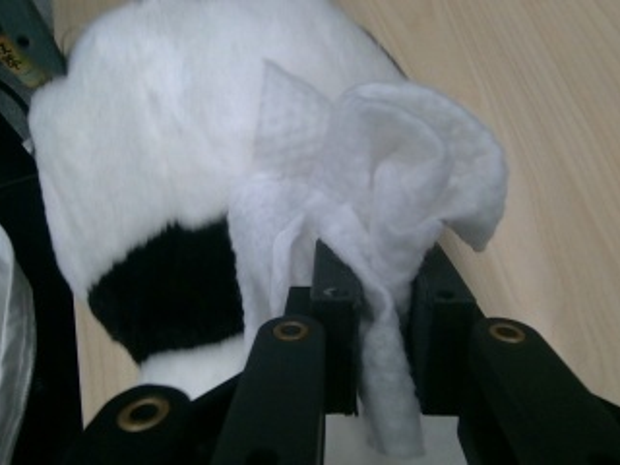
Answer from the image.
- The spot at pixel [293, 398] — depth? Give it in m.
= 0.056
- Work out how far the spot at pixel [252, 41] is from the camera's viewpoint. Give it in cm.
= 12.2
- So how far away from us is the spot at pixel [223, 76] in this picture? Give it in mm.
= 134
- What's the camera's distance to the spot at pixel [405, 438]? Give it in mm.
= 80
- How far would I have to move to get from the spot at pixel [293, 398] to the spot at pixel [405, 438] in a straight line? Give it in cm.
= 3.6
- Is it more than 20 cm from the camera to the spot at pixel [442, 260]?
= No
